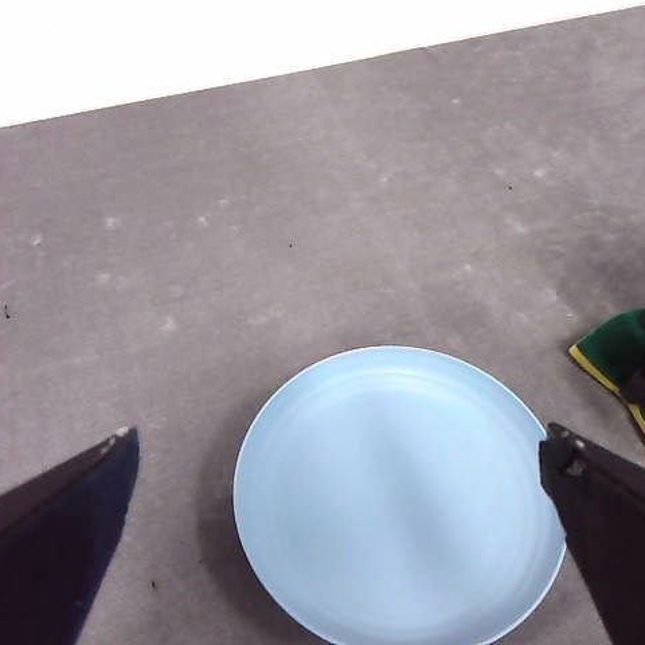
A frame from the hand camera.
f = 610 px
**In order to align with the plate at pixel 398,497, should the arm translate left or right? Format: JSON**
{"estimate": "right"}

**Quick one: depth of the plate at pixel 398,497, in centimetres? Format: JSON**
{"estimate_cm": 38.8}

